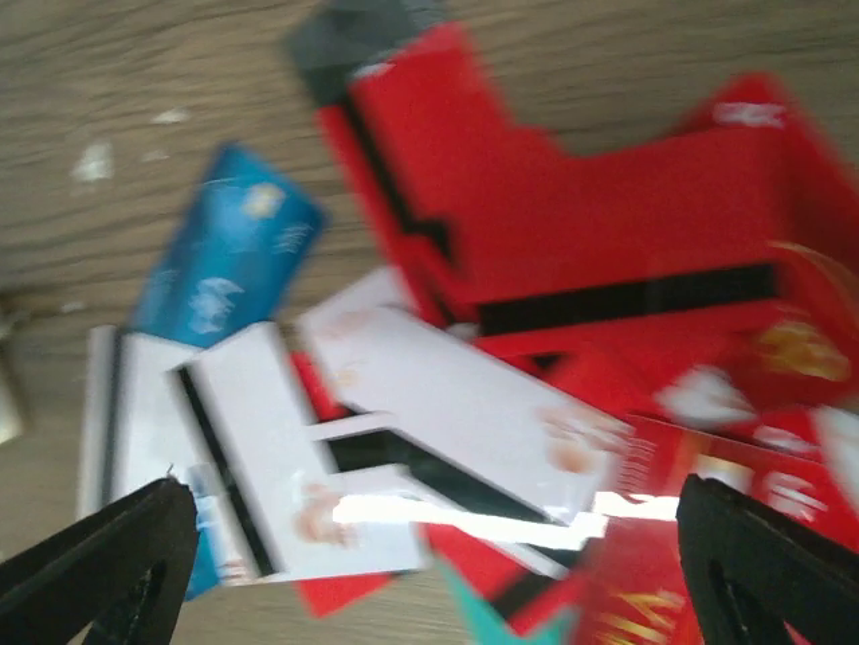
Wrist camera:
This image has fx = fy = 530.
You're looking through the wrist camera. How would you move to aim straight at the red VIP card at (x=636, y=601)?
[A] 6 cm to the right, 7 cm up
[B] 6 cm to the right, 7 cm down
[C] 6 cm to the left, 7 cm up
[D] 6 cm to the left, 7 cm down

B

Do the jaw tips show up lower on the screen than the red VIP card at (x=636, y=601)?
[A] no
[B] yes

A

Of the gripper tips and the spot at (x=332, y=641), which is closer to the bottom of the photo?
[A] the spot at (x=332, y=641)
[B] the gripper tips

A

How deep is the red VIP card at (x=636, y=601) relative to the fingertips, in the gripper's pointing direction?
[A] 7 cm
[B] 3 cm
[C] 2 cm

B

